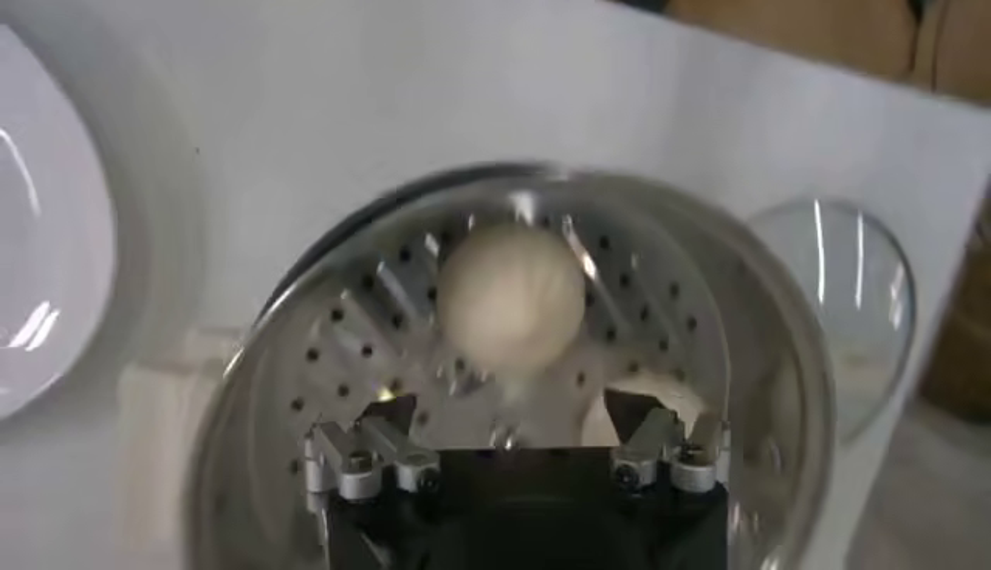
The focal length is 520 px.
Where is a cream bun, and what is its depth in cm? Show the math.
Position in the image: (511, 296)
Edges: (458, 351), (564, 245)
Apparent span = √((564 − 458)² + (351 − 245)²) = 150 px
Real span ≈ 7.1 cm
Distance from the camera = focal length × real span ÷ apparent span = 520 × 7.1 ÷ 150 = 24.6 cm
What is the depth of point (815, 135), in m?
0.473
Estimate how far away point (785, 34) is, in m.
1.273
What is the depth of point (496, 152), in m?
0.408
